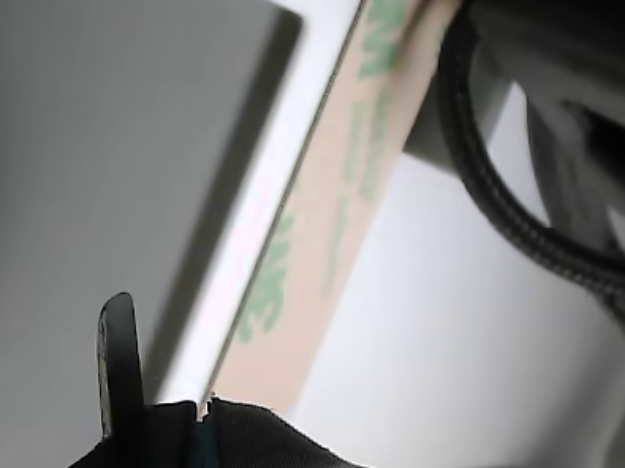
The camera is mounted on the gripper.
- closest to cam between point (73, 117) and point (279, 32)?
= point (73, 117)
- What distance is the grey rectangle @ (48, 139) from the camera at (m)? Number only.
= 0.142
- Looking at this photo, what's the depth of point (40, 298) (m)? Number only.
= 0.155
- What is the depth value of point (40, 457) (m)? Number only.
= 0.170
- How far would I have to move to get from point (279, 32) to the grey rectangle @ (48, 139) in a straight line (m)? Number only.
= 0.047
